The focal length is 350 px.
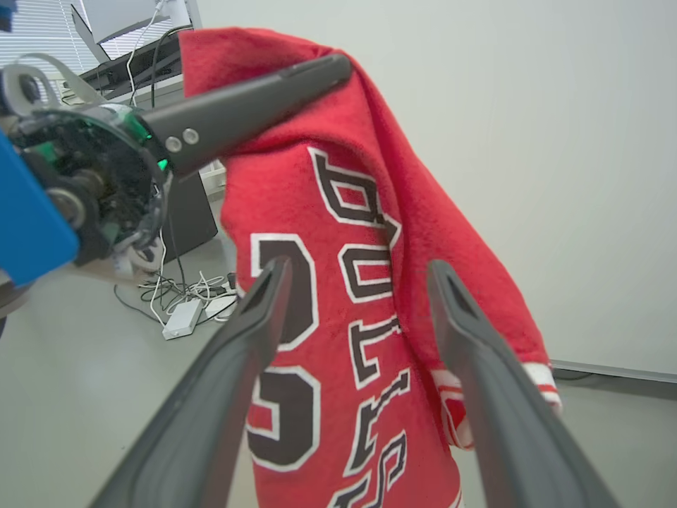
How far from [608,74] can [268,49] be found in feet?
1.851

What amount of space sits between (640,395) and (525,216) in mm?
450

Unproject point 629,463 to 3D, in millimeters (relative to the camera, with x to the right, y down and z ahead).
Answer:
(492, 357, 533)

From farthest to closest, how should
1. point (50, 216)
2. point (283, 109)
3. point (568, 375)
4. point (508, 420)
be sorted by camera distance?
point (568, 375), point (283, 109), point (50, 216), point (508, 420)

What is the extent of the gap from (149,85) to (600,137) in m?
1.164

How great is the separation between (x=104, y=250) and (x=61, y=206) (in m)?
0.015

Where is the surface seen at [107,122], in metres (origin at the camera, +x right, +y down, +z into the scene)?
(-0.061, -0.035, 0.093)

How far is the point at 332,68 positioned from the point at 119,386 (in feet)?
3.854

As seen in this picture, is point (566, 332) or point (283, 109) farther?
point (566, 332)

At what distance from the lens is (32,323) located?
1.567 meters

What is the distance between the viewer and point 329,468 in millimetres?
129

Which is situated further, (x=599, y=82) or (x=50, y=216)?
(x=599, y=82)

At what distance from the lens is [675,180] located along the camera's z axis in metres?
0.469

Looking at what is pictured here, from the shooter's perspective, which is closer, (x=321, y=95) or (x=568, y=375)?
(x=321, y=95)

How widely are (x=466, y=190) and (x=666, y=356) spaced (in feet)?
1.561

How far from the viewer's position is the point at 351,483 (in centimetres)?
13.5

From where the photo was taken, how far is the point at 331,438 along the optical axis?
12.9 cm

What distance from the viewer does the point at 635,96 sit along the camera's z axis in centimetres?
45.4

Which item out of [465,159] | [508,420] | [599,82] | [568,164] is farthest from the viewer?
[465,159]

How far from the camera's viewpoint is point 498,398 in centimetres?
6.0

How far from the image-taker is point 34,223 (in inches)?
3.32

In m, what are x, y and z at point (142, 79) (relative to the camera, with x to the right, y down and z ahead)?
(-0.590, -0.528, 1.061)

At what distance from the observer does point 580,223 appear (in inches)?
21.84
